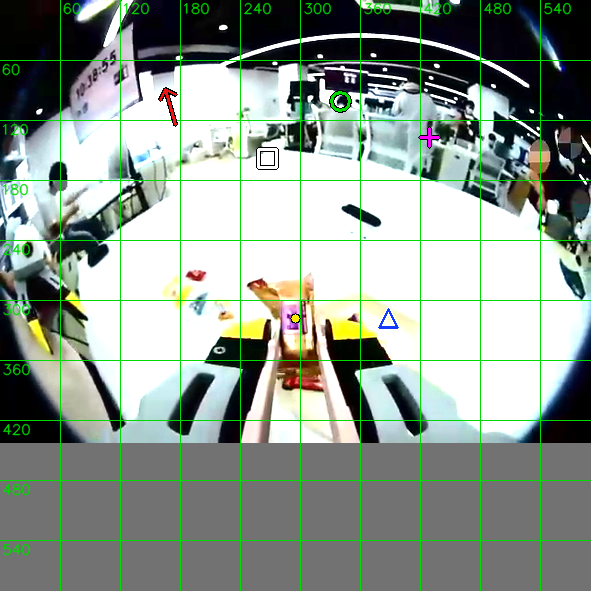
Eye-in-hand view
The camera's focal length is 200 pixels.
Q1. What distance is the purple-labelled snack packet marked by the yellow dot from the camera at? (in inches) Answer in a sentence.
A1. The scene depth at the purple-labelled snack packet marked by the yellow dot is 4.5 inches.

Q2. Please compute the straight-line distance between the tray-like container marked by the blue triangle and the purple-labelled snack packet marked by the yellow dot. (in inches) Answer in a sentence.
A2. Taking depth into account, the tray-like container marked by the blue triangle and the purple-labelled snack packet marked by the yellow dot are 8.0 inches apart.

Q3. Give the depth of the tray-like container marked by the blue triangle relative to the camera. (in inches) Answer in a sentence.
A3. From the viewpoint of this photo, the tray-like container marked by the blue triangle is 9.7 inches away.

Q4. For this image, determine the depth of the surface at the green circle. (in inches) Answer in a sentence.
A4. The photo places the surface at the green circle at a depth of 72.7 inches.

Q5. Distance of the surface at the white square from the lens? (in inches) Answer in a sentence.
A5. The camera sees the surface at the white square at a depth of 38.6 inches.

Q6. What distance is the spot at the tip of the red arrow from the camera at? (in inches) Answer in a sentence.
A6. The spot at the tip of the red arrow has a depth from the camera of 115.4 inches.

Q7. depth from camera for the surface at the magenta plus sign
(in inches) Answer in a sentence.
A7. The surface at the magenta plus sign has a depth from the camera of 58.5 inches.

